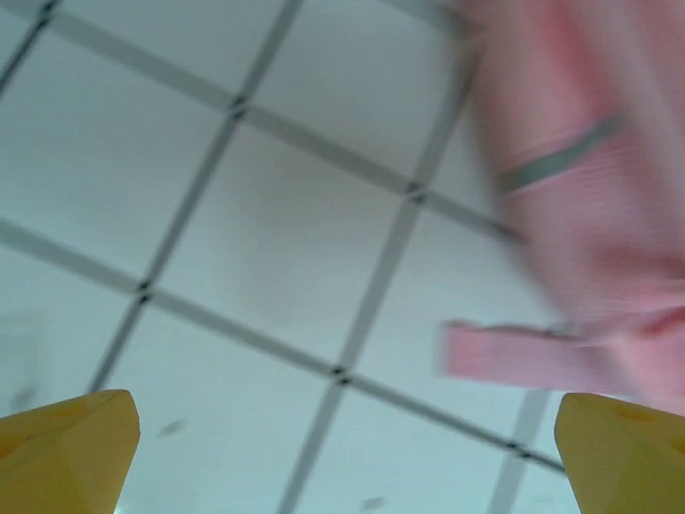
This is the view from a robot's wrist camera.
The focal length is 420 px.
Swinging the camera right or left: which one points it more away from the soft pink backpack seen at (579, 86)?
left
If the soft pink backpack seen at (579, 86) had to be moved to sit on the centre marker, should it go left or right?
left
